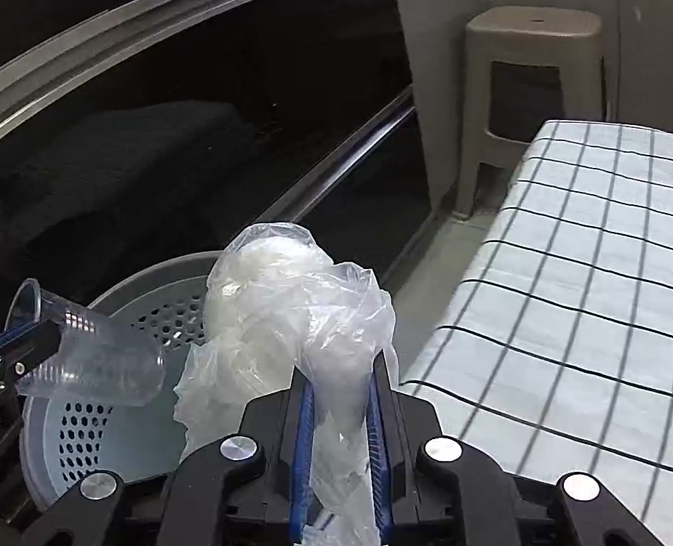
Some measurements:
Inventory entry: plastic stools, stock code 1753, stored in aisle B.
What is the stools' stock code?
The stock code for the stools is 1753.

distance the beige plastic stool seen at [535, 78] and the bin seen at [132, 441]
Measure in cm. Reply in plain English.
Taking depth into account, the beige plastic stool seen at [535, 78] and the bin seen at [132, 441] are 87.2 cm apart.

The beige plastic stool seen at [535, 78] — depth? Measure in cm. Reply in plain English.
In this image, the depth of the beige plastic stool seen at [535, 78] is roughly 74.4 cm.

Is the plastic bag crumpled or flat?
Crumpled

Not the pixel distance, the real one: how far is the surface at [250, 433] from the tablecloth seen at [626, 259]? Measure in cm. Reply in plain English.
A straight line from the surface at [250, 433] to the tablecloth seen at [626, 259] would be 31.8 cm long.

Can you tell how far the bin seen at [132, 441] is from the camera? Measure in cm. Reply in plain English.
Looking through the camera, the bin seen at [132, 441] is about 37.2 cm away.

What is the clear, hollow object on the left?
It is a transparent plastic cup.

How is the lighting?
The light is moderate, with the left side of the scene quite dark.

